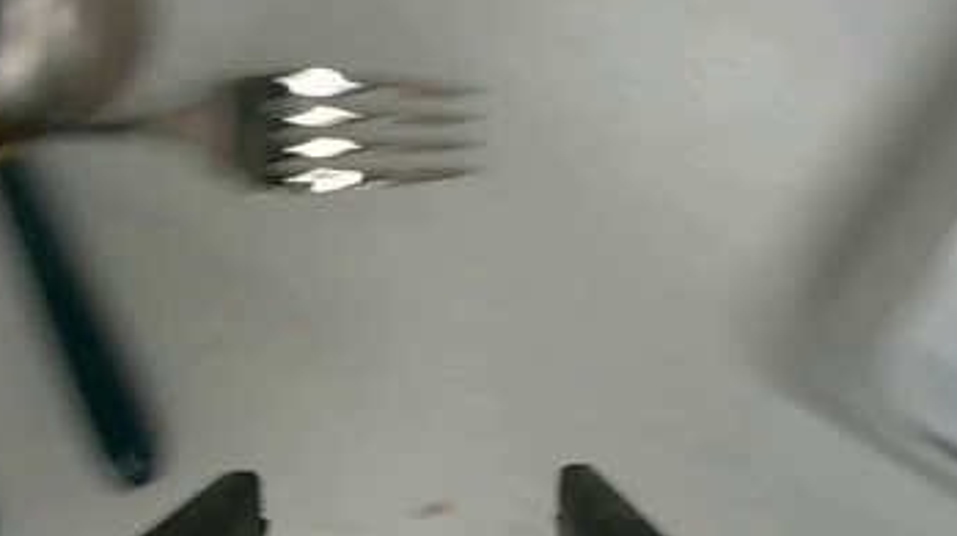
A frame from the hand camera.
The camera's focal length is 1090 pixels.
Prompt: lateral delta fingertips to the fork at <306, 130>
A: left by 2.7 cm
B: right by 2.7 cm
Response: A

Prompt: how far is the fork at <306, 130> in front of gripper along the direction its pointing
A: 11.9 cm
B: 18.8 cm
C: 7.6 cm
D: 29.6 cm
Response: A

